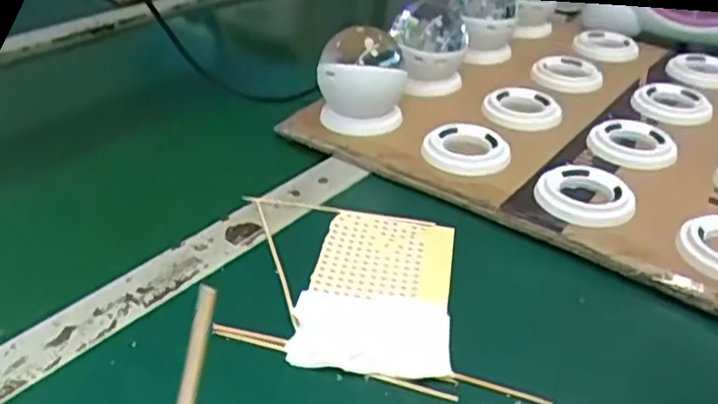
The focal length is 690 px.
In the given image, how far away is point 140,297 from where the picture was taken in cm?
44.3

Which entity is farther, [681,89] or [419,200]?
[681,89]

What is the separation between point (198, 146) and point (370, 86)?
0.24 meters

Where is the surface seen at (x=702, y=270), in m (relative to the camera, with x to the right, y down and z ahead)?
(0.227, 0.045, 0.457)

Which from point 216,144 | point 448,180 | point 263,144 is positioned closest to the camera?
point 448,180

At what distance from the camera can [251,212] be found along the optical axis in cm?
53.1

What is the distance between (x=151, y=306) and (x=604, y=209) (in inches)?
12.89

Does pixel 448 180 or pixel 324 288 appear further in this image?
pixel 448 180

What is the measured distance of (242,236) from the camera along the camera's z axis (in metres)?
0.50

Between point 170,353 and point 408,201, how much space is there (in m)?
0.25

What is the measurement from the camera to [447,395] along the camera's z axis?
0.38 meters

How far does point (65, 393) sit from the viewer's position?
37.6 cm

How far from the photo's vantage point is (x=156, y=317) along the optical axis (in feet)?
1.42

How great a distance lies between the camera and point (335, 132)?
0.64m

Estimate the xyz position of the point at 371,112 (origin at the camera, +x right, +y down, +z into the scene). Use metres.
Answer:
(0.012, -0.085, 0.659)

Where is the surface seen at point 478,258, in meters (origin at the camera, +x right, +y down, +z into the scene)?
(0.085, 0.040, 0.495)

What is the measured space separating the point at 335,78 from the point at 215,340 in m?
0.28

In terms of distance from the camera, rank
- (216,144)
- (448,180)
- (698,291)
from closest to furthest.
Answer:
(698,291) < (448,180) < (216,144)

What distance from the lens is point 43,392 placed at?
375mm

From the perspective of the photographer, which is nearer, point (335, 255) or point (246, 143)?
point (335, 255)

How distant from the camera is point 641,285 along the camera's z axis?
1.542ft

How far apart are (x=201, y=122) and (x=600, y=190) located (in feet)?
1.40
